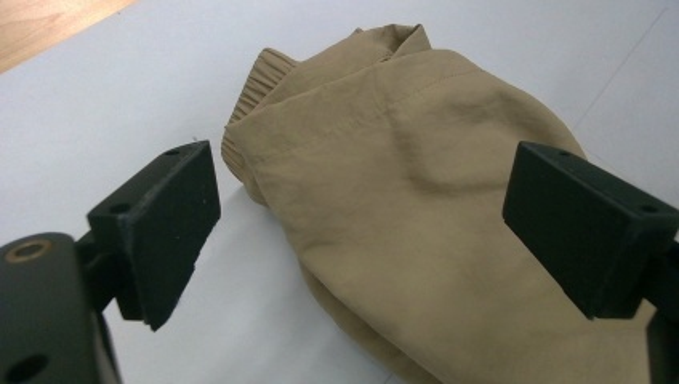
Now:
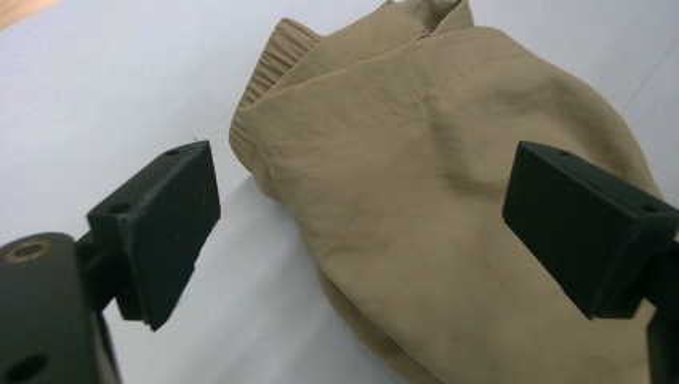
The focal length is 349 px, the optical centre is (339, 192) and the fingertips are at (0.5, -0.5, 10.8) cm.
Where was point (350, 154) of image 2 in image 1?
[323, 161]
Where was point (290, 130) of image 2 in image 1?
[271, 142]
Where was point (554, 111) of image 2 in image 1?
[504, 119]
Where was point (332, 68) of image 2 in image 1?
[306, 88]
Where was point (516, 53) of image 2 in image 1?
[466, 71]
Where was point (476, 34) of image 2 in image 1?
[431, 55]
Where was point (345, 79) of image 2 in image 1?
[316, 97]
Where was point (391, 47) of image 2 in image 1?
[357, 69]
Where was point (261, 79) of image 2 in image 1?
[247, 100]
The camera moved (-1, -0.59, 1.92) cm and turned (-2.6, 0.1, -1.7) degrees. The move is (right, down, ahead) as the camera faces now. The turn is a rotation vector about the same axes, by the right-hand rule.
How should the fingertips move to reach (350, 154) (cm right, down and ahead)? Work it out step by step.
In image 1: (323, 161)
Lens distortion: small
With the camera's turn undone = (323, 161) rotated by (2.6, -0.1, 1.7) degrees = (323, 144)
Parallax in x = 323 - 350 = -27 px
Pixels from centre = 323 - 339 = -16 px
Depth = (focal length × move right - pixels from centre × move ahead) / parallax = (349 × (-1) - (-16) × 1.92) / (-27) = (-349 - (-30.72)) / (-27) = -318.28 / (-27) = 11.8 cm
Right of the camera = (x - centre x) × depth / focal length = (350 - 339) × 11.8 / 349 = 0.4 cm
Down from the camera = (y - centre y) × depth / focal length = (154 - 192) × 11.8 / 349 = -1.3 cm
From the fingertips = (right, down, depth) - fingertips = (0.4, -1.3, 11.8) - (0.5, -0.5, 10.8) = (-0.1, -0.8, 1.0) cm
Is that point where the fingertips would close? maybe
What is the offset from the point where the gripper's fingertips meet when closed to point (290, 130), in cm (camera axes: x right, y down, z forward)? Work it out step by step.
In image 1: (271, 142)
Lens distortion: small
With the camera's turn undone = (271, 142) rotated by (2.6, -0.1, 1.7) degrees = (272, 124)
Parallax in x = 272 - 290 = -18 px
Pixels from centre = 272 - 339 = -67 px
Depth = (focal length × move right - pixels from centre × move ahead) / parallax = (349 × (-1) - (-67) × 1.92) / (-18) = (-349 - (-128.64)) / (-18) = -220.36 / (-18) = 12.2 cm
Right of the camera = (x - centre x) × depth / focal length = (290 - 339) × 12.2 / 349 = -1.7 cm
Down from the camera = (y - centre y) × depth / focal length = (130 - 192) × 12.2 / 349 = -2.2 cm
From the fingertips = (right, down, depth) - fingertips = (-1.7, -2.2, 12.2) - (0.5, -0.5, 10.8) = (-2.2, -1.7, 1.4) cm
Is that point where the fingertips would close? no
